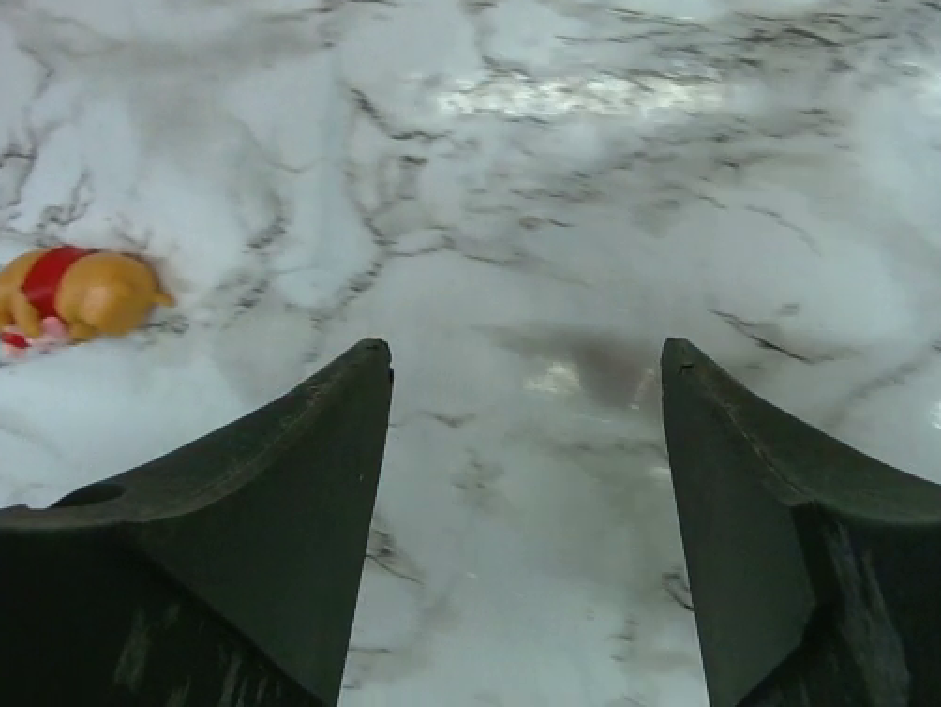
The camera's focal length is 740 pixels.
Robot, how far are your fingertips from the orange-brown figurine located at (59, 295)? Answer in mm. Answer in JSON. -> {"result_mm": 157}
